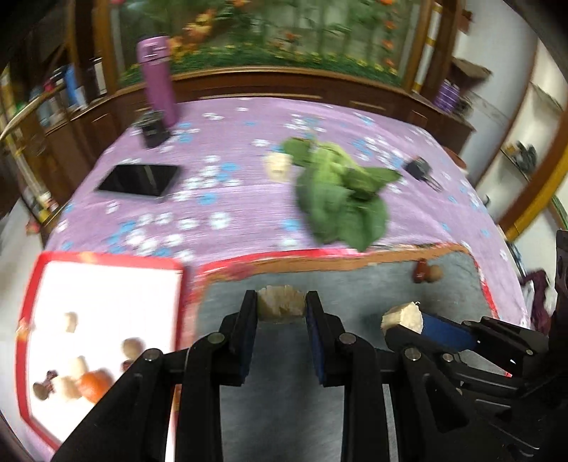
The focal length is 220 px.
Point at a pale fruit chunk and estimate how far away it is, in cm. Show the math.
Location: (282, 308)
Edges: (280, 285), (282, 319)
Span in pixels = sqrt((282 - 280)^2 + (319 - 285)^2) = 34 px
Physical span ≈ 1.8 cm
Depth = focal length * physical span / span in pixels = 220 * 1.8 / 34 = 11.6 cm
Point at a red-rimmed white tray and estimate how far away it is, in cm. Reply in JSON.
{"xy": [106, 284], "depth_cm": 18.8}
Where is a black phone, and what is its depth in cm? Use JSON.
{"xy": [138, 180], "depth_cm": 28.1}
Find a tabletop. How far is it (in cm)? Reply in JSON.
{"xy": [248, 198], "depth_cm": 28.0}
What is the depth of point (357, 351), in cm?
7.0
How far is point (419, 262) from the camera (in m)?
0.223
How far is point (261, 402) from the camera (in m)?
0.144
